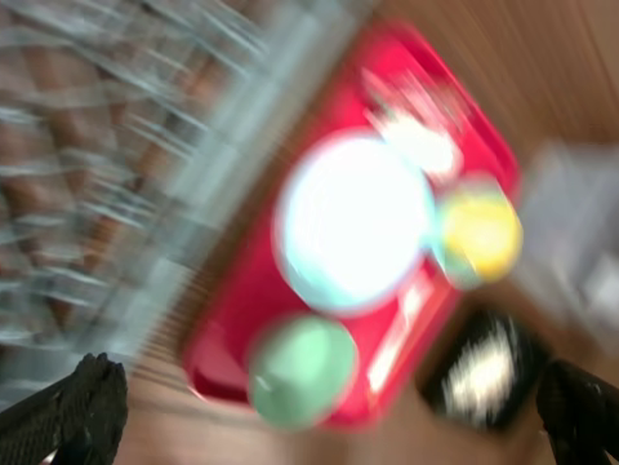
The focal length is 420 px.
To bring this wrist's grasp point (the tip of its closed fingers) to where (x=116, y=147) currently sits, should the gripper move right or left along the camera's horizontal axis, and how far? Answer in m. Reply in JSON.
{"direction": "left", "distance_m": 0.144}

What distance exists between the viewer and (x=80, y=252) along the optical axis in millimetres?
321

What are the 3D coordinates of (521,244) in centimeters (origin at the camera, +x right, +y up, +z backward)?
(29.0, -1.7, -55.4)

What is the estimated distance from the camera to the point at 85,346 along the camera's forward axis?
0.329 metres

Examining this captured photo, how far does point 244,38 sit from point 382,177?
0.618ft

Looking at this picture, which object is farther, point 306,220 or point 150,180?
point 306,220

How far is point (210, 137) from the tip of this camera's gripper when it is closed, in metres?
0.283

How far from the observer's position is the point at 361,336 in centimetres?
50.5

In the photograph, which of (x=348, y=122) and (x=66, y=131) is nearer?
(x=66, y=131)

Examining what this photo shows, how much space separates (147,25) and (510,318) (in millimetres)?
635

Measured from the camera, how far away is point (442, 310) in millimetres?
561

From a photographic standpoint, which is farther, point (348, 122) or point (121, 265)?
point (348, 122)

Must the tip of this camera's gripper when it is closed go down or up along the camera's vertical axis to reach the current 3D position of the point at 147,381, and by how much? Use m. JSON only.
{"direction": "down", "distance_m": 0.102}

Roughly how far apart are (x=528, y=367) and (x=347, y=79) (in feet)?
2.048

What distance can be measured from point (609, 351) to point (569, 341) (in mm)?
141

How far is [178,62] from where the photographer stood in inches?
12.18

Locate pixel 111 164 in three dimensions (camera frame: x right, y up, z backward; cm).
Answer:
(-14.4, 4.9, -31.3)

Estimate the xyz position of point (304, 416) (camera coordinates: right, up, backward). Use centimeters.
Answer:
(-0.4, -19.3, -43.8)

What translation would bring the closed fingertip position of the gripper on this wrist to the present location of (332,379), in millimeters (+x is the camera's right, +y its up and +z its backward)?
(20, -123, -351)

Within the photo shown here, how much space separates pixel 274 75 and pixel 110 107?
0.131m

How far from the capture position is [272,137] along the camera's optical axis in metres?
0.374

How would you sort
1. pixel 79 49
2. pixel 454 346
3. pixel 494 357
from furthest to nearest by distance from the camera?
pixel 494 357
pixel 454 346
pixel 79 49

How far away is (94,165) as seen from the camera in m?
0.308

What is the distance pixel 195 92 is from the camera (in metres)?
0.326

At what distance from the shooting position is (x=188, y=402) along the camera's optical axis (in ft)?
1.367

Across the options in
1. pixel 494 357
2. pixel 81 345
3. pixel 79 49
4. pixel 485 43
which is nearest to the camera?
pixel 79 49

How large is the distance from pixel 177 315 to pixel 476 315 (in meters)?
0.434
